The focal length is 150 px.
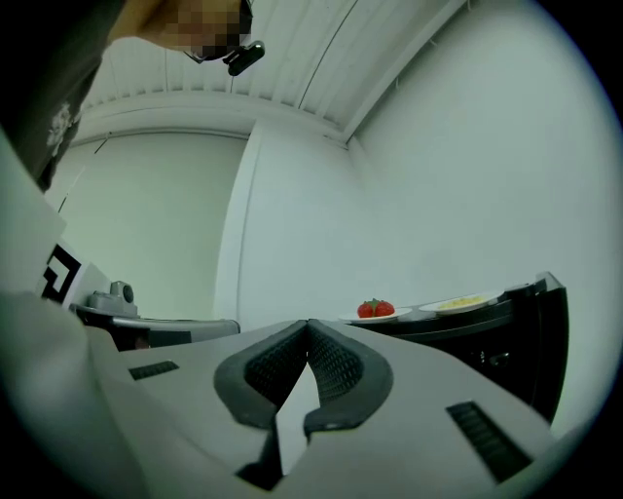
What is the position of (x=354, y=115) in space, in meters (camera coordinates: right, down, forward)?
(0.416, -1.306, 1.130)

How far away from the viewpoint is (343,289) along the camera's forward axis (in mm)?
775

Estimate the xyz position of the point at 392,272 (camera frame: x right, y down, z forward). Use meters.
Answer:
(0.554, 0.162, 0.940)

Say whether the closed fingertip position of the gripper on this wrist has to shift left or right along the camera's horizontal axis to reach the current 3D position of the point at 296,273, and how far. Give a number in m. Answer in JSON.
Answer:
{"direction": "left", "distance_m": 0.070}

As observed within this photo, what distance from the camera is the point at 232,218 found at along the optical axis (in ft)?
2.128

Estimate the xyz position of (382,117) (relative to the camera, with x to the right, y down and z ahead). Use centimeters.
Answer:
(65.0, -122.5, 103.4)

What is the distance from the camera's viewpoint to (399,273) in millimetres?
899

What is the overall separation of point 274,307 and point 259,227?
1.267 feet

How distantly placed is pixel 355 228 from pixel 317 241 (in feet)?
1.012

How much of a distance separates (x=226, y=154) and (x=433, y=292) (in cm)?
171.2

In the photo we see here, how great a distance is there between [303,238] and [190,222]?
0.678m

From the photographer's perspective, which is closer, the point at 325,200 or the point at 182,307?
the point at 182,307

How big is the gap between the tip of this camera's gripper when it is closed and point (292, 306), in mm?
591

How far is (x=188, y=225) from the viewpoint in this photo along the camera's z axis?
2.329 ft

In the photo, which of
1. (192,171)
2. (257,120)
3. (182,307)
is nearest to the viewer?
(182,307)

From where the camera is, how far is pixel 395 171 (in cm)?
96.0

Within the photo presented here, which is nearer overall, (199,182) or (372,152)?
(199,182)

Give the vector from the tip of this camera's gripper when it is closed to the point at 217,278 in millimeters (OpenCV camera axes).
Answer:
(-385, 69, 441)

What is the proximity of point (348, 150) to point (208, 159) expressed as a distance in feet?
4.113

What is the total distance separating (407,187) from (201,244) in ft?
4.439

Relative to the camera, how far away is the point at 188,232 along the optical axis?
0.701 meters

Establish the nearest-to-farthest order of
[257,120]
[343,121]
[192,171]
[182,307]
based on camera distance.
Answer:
[182,307] < [192,171] < [257,120] < [343,121]

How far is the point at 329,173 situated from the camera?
1.043 m

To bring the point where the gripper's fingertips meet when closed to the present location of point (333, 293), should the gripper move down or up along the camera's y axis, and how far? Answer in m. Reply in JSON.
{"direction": "down", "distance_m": 0.181}

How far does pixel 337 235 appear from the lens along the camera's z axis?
2.877 feet

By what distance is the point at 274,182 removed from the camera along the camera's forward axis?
82.6 cm
